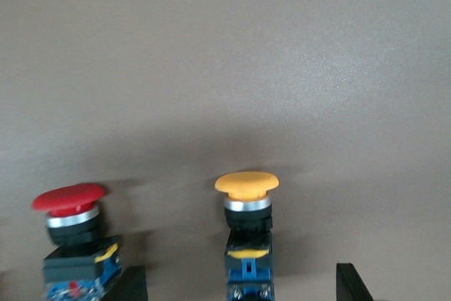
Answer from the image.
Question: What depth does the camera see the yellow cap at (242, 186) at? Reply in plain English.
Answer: The z-distance from the camera to the yellow cap at (242, 186) is 19.5 centimeters.

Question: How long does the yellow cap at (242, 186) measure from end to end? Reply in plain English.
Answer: The longest visible dimension of the yellow cap at (242, 186) is 3.8 centimeters.

